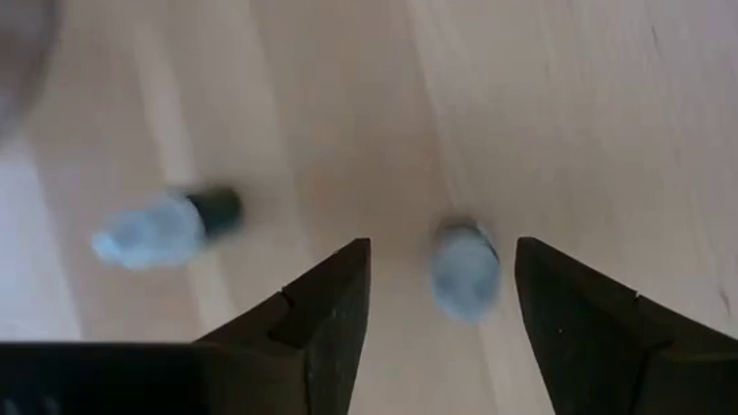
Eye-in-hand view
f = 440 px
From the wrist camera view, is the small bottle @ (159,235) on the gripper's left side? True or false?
True.
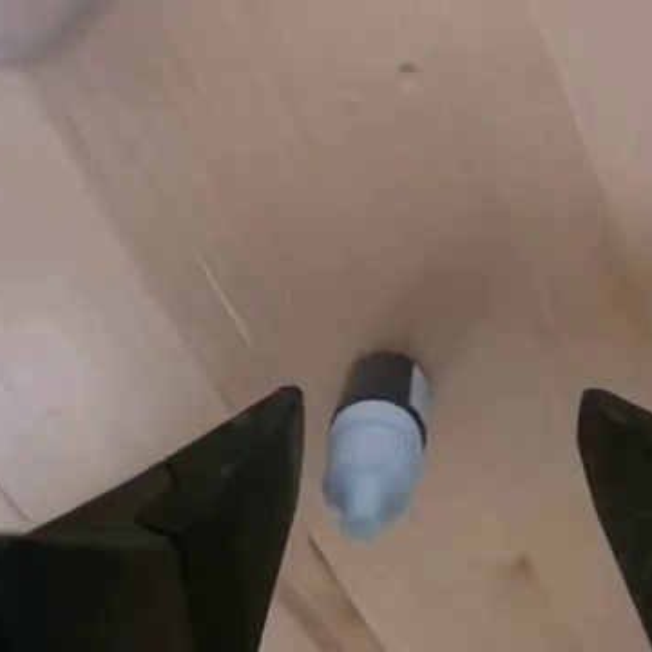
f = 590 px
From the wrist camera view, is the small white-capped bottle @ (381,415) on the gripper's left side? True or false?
True.
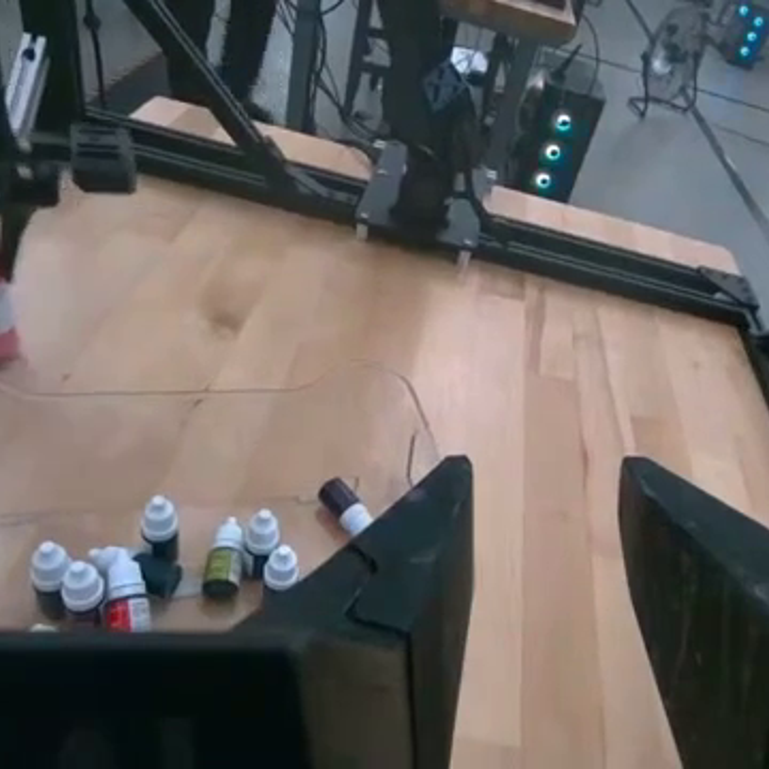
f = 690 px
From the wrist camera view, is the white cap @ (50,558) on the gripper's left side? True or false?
True.
